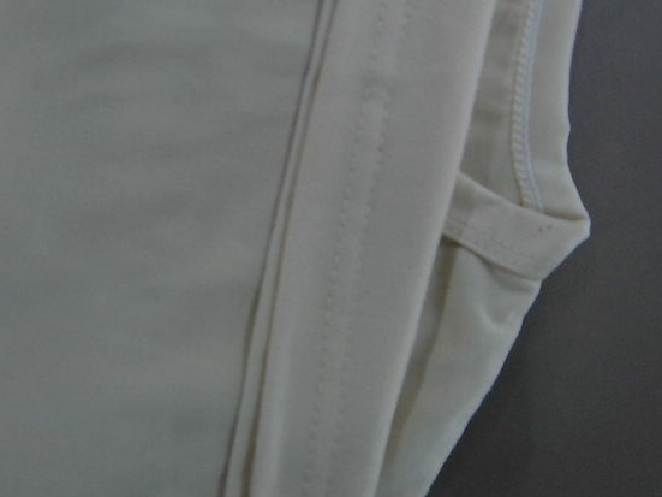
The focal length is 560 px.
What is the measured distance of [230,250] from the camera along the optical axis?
0.140m

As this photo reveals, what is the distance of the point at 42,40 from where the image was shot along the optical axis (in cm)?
12.9

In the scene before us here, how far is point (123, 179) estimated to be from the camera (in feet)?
0.439

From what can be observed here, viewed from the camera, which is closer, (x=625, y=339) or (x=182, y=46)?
(x=182, y=46)

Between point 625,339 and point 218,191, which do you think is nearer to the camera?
point 218,191

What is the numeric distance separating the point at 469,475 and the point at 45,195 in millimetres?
133

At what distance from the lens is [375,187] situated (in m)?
0.144

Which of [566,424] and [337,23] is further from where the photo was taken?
[566,424]

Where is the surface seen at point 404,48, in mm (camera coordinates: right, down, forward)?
(19, -52, 144)

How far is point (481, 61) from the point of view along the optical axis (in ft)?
0.483

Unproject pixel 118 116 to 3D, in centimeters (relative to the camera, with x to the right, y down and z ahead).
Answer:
(-5.2, -3.2, 13.3)

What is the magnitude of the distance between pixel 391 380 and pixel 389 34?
90 millimetres

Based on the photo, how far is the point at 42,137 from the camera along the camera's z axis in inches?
5.12

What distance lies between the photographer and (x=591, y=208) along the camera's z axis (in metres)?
0.163

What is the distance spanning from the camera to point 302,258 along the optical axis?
0.463ft

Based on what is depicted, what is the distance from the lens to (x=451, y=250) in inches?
6.12

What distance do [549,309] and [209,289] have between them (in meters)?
0.096

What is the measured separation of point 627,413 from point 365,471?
81 millimetres

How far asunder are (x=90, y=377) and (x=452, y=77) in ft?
0.389

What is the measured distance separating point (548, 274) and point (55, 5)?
0.470ft

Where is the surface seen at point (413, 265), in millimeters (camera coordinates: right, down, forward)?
(22, 4, 145)
